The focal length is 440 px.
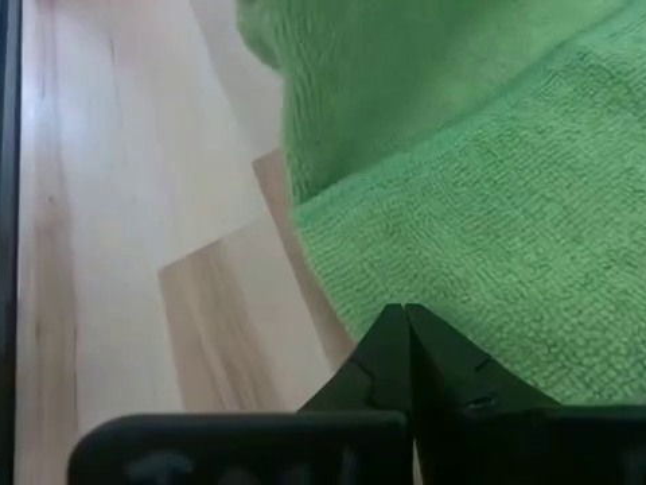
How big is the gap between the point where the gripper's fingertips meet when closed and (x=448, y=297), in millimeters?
14

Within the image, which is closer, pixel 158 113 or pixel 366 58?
pixel 366 58

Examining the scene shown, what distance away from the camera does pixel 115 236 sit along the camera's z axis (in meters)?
0.164

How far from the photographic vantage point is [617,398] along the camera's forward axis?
0.089 m

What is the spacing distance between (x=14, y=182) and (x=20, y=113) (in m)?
0.047

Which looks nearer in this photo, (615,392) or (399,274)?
(615,392)

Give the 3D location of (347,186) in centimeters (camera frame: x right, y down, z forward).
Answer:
(0.8, -1.7, 13.5)

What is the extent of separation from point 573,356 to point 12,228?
0.200 metres

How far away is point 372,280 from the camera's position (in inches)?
4.68

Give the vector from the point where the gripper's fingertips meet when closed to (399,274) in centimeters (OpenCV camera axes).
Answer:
(0.1, -1.1, 0.9)

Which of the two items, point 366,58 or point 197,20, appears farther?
point 197,20

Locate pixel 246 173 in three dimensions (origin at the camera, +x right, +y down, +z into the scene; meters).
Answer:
(-0.027, -0.025, 0.159)

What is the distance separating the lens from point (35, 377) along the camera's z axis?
5.67 inches

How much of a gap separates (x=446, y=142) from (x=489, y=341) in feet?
0.206

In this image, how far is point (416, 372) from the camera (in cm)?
8.2

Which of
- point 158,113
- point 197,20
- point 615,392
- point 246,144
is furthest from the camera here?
point 197,20

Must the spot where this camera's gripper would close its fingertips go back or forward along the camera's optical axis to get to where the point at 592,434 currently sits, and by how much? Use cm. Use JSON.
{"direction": "back", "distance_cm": 7.4}

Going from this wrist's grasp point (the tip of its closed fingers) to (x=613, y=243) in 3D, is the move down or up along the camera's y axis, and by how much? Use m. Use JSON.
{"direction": "up", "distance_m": 0.019}

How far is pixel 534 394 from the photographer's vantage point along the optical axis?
6.2cm

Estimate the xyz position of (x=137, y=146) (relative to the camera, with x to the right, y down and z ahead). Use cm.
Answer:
(-7.5, -3.9, 18.5)

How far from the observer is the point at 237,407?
11.9 cm

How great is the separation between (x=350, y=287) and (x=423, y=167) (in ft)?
0.141

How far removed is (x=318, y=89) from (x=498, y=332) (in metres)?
0.079

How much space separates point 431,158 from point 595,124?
0.159 ft

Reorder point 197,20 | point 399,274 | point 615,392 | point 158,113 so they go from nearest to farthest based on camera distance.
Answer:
point 615,392 < point 399,274 < point 158,113 < point 197,20

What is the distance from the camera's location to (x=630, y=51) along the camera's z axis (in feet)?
0.420

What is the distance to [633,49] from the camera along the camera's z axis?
128 mm
